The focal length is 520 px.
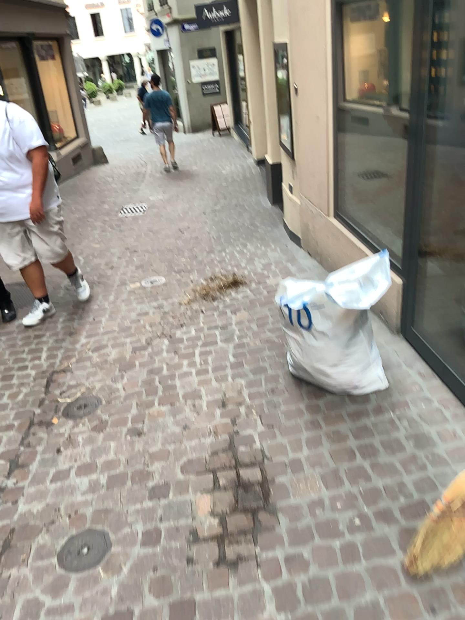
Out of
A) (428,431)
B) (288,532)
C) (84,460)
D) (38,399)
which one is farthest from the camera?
(38,399)

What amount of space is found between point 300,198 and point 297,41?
1.11m

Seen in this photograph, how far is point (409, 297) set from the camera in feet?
9.90

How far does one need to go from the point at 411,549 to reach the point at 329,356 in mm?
851

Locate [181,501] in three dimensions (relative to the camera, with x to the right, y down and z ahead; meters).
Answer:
(-0.20, 0.78, 2.04)

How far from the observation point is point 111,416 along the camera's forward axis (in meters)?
2.66

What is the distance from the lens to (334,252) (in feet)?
12.3

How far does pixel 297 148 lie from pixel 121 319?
1.83 meters

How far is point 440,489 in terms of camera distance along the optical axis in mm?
1898

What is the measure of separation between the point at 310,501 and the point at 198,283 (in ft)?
8.41

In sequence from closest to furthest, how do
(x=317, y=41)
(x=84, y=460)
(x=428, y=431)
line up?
1. (x=428, y=431)
2. (x=84, y=460)
3. (x=317, y=41)

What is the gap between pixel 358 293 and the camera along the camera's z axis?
2098mm

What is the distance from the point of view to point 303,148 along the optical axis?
12.3 feet

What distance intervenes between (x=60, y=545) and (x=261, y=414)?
1028 mm

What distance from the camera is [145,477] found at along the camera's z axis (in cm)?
219

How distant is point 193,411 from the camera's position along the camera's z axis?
2586 mm

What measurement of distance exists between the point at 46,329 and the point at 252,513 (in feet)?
8.23

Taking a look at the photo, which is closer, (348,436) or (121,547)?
(121,547)

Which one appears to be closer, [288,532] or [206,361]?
[288,532]

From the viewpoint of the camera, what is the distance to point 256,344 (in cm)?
314

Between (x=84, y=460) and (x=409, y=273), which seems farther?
(x=409, y=273)

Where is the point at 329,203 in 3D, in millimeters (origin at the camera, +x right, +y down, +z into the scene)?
(716, -729, 3771)

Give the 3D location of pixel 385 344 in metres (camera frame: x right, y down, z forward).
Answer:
(0.83, 0.22, 2.80)
